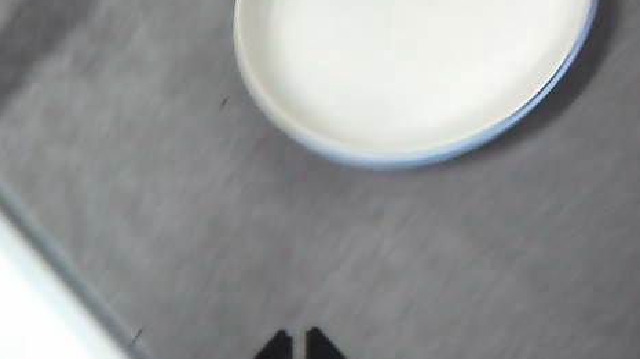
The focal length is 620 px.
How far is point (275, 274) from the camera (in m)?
0.369
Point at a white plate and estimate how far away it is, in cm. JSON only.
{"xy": [414, 7], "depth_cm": 38.6}
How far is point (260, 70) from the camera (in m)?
0.393
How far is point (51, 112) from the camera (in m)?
0.472
